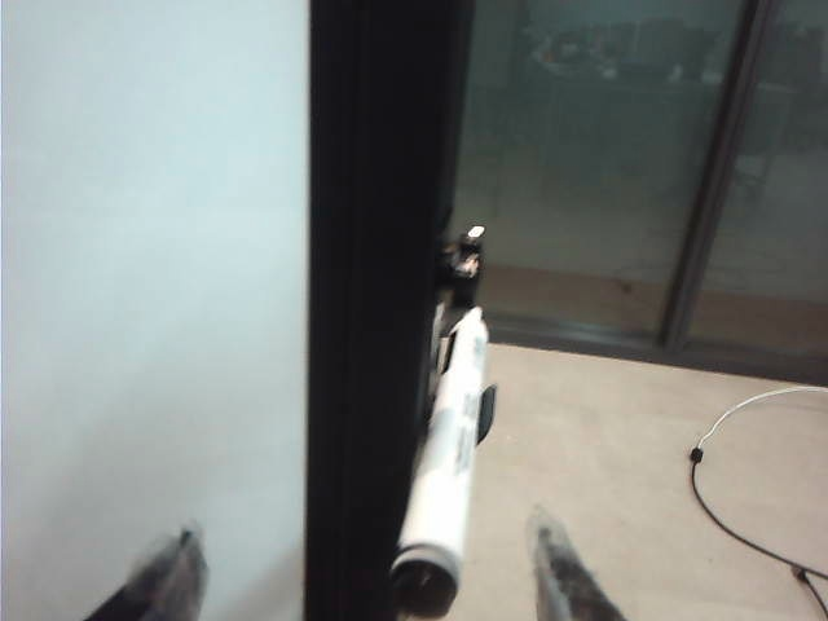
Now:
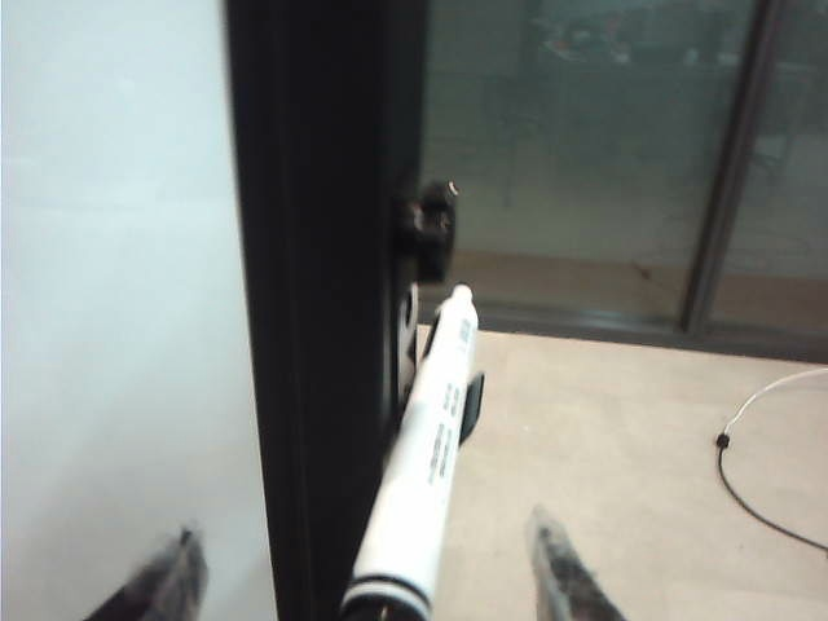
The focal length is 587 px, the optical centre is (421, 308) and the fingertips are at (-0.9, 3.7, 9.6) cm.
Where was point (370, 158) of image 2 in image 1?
[424, 213]
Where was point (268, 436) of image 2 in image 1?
[315, 432]
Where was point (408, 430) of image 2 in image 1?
[437, 432]
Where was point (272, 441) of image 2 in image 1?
[319, 437]
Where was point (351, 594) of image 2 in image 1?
[398, 561]
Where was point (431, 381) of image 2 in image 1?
[453, 390]
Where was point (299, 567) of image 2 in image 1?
[329, 553]
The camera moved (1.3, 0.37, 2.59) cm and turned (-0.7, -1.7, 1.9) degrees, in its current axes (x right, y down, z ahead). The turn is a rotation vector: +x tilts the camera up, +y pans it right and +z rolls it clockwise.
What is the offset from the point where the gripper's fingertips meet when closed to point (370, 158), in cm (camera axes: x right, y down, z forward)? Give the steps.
In image 1: (424, 213)
Lens distortion: small
Corrected for the turn = (424, 213) rotated by (0.7, 1.7, -1.9) degrees = (438, 205)
Shift in x = 438 - 370 = 68 px
Pixels from centre = 438 - 421 = 17 px
Depth = (focal length × move right - pixels from centre × move ahead) / shift = (587 × 1.3 - 17 × 2.59) / 68 = (763.1 - 44.03) / 68 = 719.07 / 68 = 10.6 cm
Right of the camera = (x - centre x) × depth / focal length = (370 - 421) × 10.6 / 587 = -0.9 cm
Down from the camera = (y - centre y) × depth / focal length = (158 - 308) × 10.6 / 587 = -2.7 cm
Offset = (right, down, depth) - fingertips = (-0.9, -2.7, 10.6) - (-0.9, 3.7, 9.6) = (0.0, -6.4, 1.0) cm
Is that point where the fingertips would close? no
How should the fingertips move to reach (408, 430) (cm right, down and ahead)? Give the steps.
In image 1: (437, 432)
Lens distortion: small
Corrected for the turn = (437, 432) rotated by (0.7, 1.7, -1.9) degrees = (458, 424)
Shift in x = 458 - 408 = 50 px
Pixels from centre = 458 - 421 = 37 px
Depth = (focal length × move right - pixels from centre × move ahead) / shift = (587 × 1.3 - 37 × 2.59) / 50 = (763.1 - 95.83) / 50 = 667.27 / 50 = 13.3 cm
Right of the camera = (x - centre x) × depth / focal length = (408 - 421) × 13.3 / 587 = -0.3 cm
Down from the camera = (y - centre y) × depth / focal length = (430 - 308) × 13.3 / 587 = 2.8 cm
Offset = (right, down, depth) - fingertips = (-0.3, 2.8, 13.3) - (-0.9, 3.7, 9.6) = (0.6, -0.9, 3.7) cm
Is that point where the fingertips would close? no
